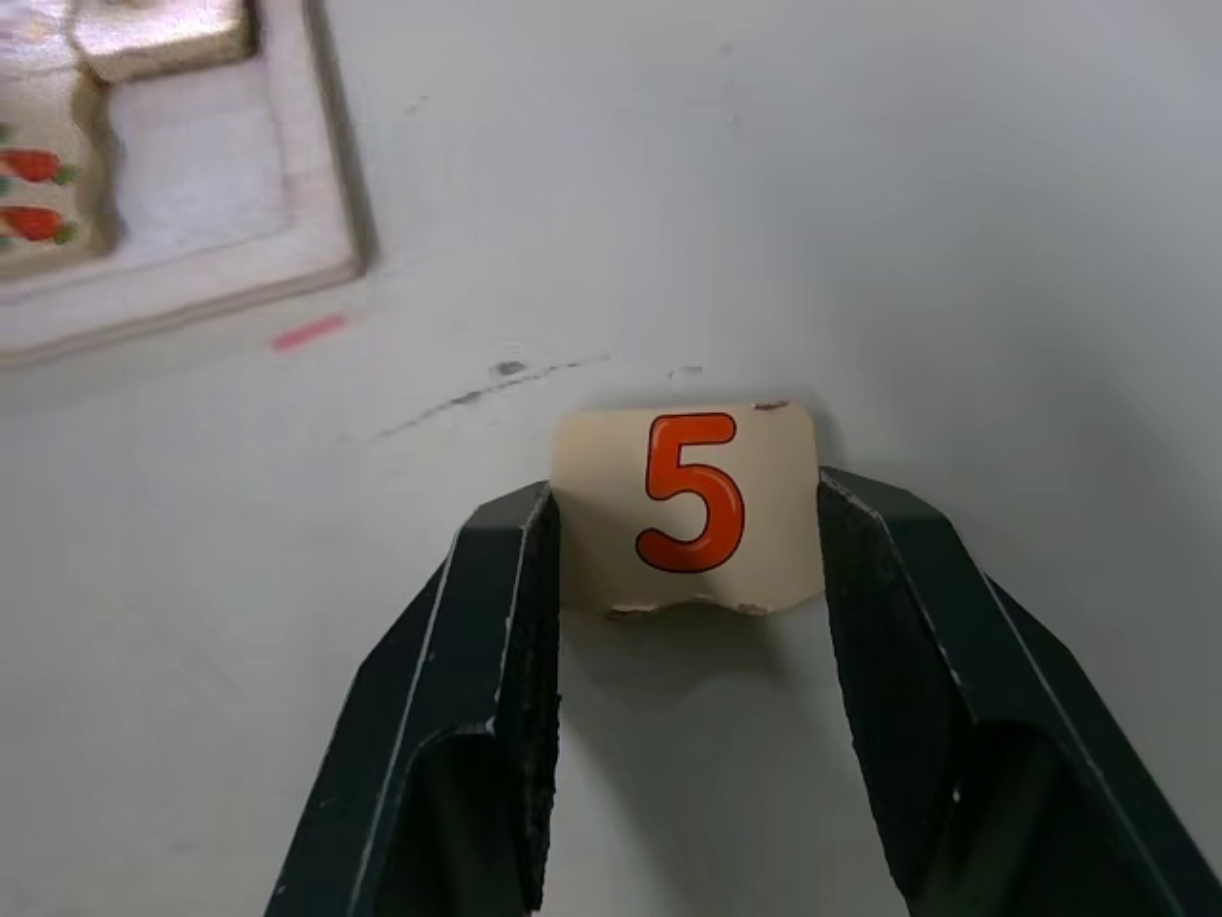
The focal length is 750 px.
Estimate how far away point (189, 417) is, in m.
0.11
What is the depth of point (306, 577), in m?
0.10
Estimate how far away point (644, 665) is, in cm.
9.7
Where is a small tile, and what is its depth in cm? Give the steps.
Pixel: (134, 39)
Edges: (75, 42), (249, 42)
Size in the image = 249 − 75 = 174 px
True size ≈ 2.9 cm
Distance = focal length × true size ÷ size in the image = 750 × 2.9 ÷ 174 = 12.5 cm
